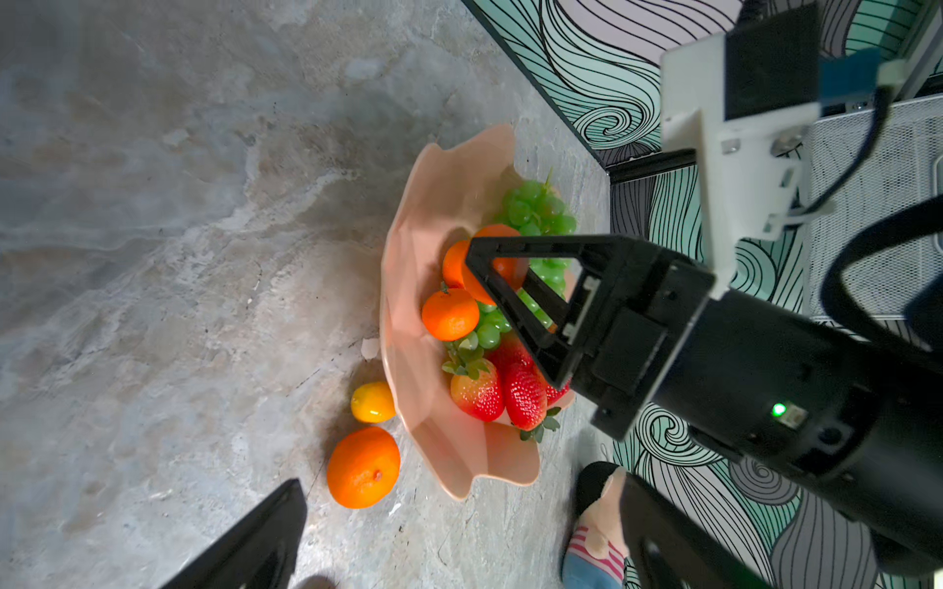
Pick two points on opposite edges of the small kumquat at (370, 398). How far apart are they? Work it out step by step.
Real size ≈ 2.5 cm
Endpoints: (367, 383), (375, 423)
Size in pixels = √((375 − 367)² + (423 − 383)²) = 41 px
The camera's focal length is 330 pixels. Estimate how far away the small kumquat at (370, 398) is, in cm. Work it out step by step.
Depth = focal length × real size / size in pixels = 330 × 2.5 / 41 = 20.1 cm
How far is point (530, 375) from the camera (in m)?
0.263
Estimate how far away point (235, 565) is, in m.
0.065
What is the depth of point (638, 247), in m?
0.114
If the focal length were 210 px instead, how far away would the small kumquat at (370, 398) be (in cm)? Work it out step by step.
Depth = focal length × real size / size in pixels = 210 × 2.5 / 41 = 12.8 cm
